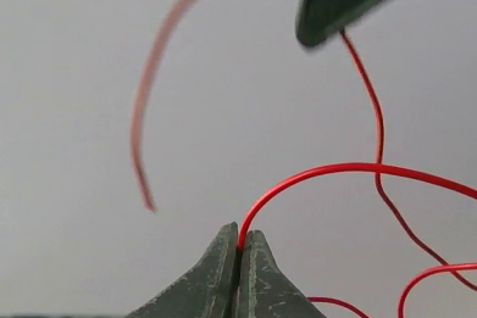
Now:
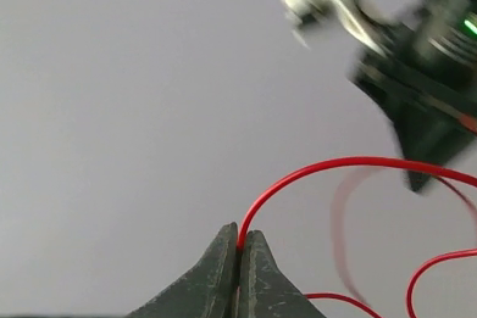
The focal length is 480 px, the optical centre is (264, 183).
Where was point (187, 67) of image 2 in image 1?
[168, 114]
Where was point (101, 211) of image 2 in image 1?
[42, 247]
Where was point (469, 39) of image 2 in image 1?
moved
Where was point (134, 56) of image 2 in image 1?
[115, 92]
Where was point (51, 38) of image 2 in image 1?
[31, 55]
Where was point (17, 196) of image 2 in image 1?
out of view
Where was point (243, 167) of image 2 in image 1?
[205, 227]
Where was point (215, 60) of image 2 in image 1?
[198, 113]
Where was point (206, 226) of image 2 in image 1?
[154, 282]
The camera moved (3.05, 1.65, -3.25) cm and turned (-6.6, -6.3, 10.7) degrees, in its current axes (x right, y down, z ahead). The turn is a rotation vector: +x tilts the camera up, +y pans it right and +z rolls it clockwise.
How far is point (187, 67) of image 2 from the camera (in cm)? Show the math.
In image 1: (168, 114)
Lens distortion: small
Without the rotation = (168, 114) rotated by (6.6, 6.3, -10.7) degrees = (204, 73)
Shift in x = 204 - 187 = 17 px
Pixels from centre = 204 - 264 = -60 px
Depth = (focal length * move right - pixels from centre * move ahead) / shift = (480 * 3.05 - (-60) * (-3.25)) / 17 = (1464 - 195) / 17 = 1269 / 17 = 74.6 cm
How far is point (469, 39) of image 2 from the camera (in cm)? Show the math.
In image 1: it moved, so can't triangulate
Depth ≈ 29.4 cm
